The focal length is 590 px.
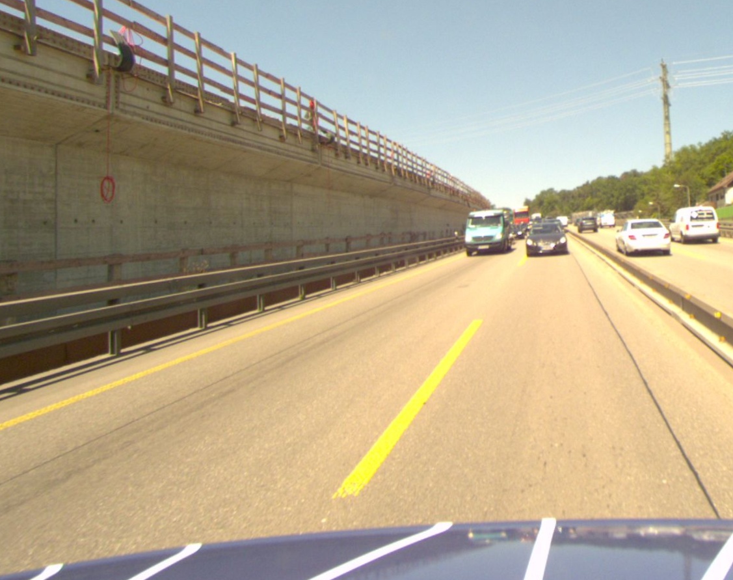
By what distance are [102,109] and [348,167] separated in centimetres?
1308

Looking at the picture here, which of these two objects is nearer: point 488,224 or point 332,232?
point 332,232

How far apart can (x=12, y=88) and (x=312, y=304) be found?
6.55 m

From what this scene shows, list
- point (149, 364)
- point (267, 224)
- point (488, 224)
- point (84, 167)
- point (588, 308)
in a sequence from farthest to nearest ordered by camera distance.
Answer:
1. point (488, 224)
2. point (267, 224)
3. point (84, 167)
4. point (588, 308)
5. point (149, 364)

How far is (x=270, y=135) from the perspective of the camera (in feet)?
61.2

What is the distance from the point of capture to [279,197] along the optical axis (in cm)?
2161

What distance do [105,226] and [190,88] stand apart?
3428 mm

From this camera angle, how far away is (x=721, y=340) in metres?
5.63

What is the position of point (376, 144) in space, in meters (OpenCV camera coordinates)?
(0.66, -6.78, 28.25)

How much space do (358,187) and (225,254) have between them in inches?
512

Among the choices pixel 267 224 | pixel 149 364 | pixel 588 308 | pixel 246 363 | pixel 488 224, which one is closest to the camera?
pixel 246 363

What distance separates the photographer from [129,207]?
49.2 feet

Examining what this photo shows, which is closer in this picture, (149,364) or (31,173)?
(149,364)

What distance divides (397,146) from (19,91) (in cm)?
2201

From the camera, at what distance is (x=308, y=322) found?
11796 mm

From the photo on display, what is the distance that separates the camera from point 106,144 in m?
13.7

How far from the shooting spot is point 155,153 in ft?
49.3

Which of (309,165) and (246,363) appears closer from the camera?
(246,363)

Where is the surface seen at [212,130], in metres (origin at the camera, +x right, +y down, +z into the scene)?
(-3.47, -3.92, 15.88)

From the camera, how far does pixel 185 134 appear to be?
1499 cm

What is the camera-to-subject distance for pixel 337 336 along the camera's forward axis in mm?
9900

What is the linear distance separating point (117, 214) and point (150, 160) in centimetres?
149

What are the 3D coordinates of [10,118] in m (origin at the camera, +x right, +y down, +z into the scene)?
(-5.38, -2.84, 11.43)
